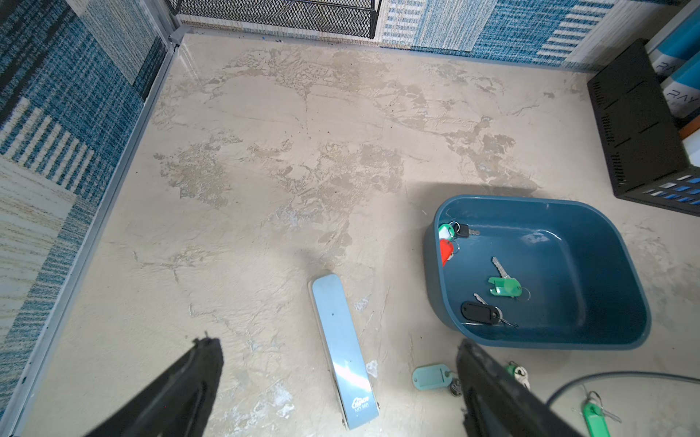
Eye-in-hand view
measured fingertip distance to the green tag at (509, 287) (cm): 33.7
